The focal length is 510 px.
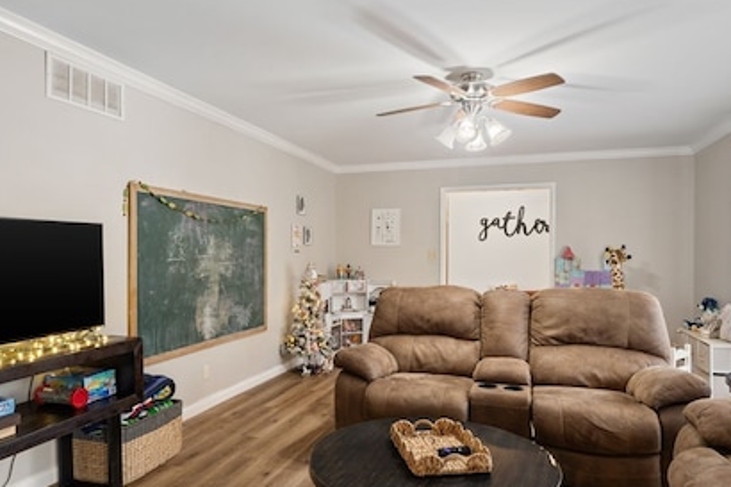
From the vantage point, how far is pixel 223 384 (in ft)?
14.5

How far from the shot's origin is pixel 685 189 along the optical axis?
5.68 meters

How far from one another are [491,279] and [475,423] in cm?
381

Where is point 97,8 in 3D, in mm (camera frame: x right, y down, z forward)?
(-1318, -1152, 2508)

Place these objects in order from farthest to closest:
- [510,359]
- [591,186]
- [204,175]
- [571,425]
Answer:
[591,186] > [204,175] > [510,359] > [571,425]

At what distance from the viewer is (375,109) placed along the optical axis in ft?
13.9

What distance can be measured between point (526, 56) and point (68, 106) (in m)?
2.73

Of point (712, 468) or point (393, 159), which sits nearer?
point (712, 468)

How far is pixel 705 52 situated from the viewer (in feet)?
10.1

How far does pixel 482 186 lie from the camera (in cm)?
636

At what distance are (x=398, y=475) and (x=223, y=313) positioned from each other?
2804mm

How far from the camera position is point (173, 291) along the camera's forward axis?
12.5ft

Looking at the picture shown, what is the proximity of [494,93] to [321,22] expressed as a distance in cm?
123

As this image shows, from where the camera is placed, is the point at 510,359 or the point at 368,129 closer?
the point at 510,359

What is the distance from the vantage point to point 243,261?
469 cm

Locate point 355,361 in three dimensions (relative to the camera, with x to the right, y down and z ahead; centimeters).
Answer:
(-7, 78, 338)

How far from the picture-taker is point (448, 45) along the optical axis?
2946mm

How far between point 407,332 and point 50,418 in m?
2.37

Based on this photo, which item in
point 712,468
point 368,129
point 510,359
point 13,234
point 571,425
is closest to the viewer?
point 712,468

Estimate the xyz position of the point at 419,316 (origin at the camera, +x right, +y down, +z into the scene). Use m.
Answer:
(0.41, 0.56, 3.88)

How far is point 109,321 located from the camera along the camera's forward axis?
325 cm

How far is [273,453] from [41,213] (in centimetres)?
202

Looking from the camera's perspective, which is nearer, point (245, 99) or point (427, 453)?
point (427, 453)
